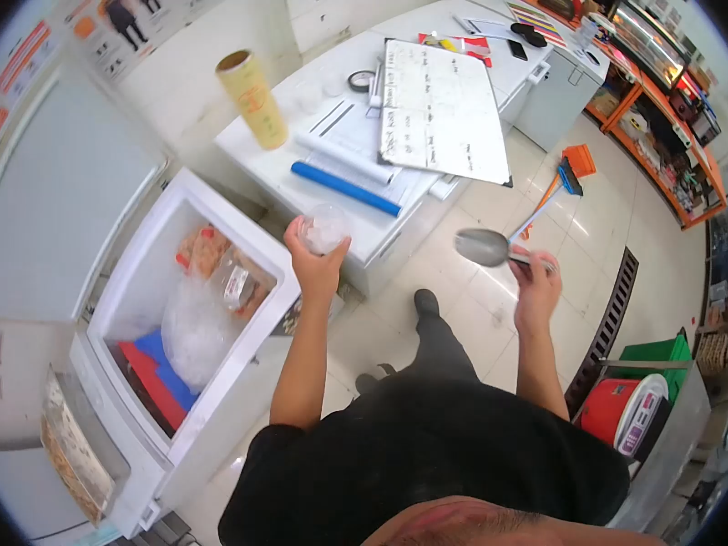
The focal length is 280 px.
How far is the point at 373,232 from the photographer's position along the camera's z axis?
2.116 feet

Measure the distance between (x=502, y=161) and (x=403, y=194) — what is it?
0.329m

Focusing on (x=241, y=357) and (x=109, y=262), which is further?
(x=109, y=262)

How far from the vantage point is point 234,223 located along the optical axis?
78.2 centimetres

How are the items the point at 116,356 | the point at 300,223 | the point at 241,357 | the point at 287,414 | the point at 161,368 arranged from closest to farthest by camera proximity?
the point at 287,414, the point at 300,223, the point at 241,357, the point at 116,356, the point at 161,368

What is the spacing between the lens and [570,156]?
1.497 m

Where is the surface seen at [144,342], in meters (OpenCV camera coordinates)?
(-0.999, 0.320, 0.947)

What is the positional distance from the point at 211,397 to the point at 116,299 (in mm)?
633

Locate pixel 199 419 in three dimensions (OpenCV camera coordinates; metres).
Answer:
(-0.485, 0.436, 0.634)

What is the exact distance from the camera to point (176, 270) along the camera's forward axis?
97.4 centimetres

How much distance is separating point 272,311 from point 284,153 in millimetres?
436

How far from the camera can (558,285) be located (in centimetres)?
37.2

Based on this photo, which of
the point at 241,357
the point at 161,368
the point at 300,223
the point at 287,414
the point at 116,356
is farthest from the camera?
the point at 161,368

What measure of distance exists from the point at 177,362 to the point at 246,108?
97.5 cm

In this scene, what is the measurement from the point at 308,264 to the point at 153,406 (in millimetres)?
875

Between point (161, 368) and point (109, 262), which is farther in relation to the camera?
point (161, 368)

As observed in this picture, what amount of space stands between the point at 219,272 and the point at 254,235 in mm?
305

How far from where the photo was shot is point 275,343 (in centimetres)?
71.3

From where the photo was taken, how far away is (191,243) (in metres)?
0.960

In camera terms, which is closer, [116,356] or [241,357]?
[241,357]

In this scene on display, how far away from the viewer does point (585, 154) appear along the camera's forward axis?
142.8cm

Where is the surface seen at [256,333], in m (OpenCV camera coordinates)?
(-0.287, 0.164, 0.695)

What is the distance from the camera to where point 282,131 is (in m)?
0.705
